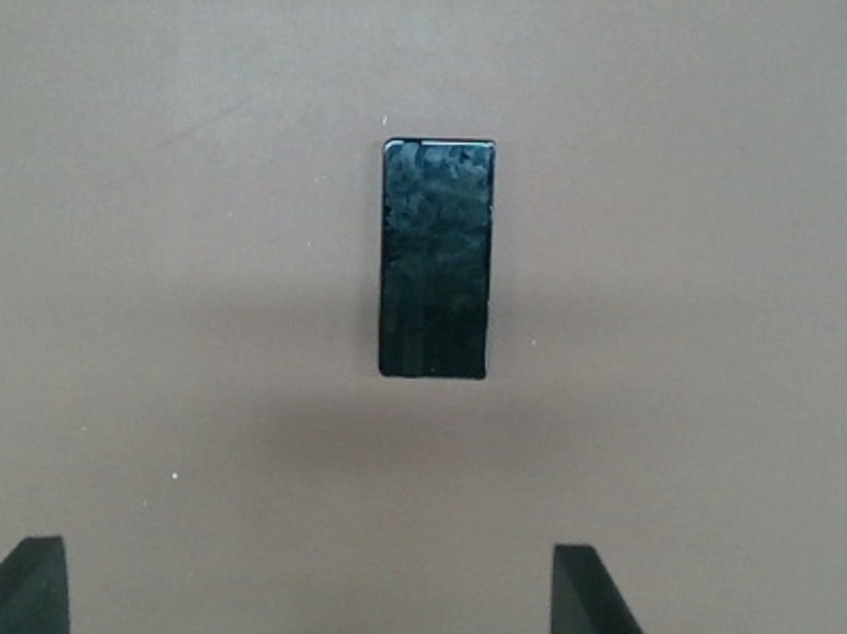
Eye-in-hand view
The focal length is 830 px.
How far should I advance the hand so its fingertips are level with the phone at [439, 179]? About 0.377 m
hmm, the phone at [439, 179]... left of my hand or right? Right
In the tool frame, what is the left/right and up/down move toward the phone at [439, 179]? Right by 0.058 m and up by 0.070 m
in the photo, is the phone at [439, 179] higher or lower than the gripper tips Higher
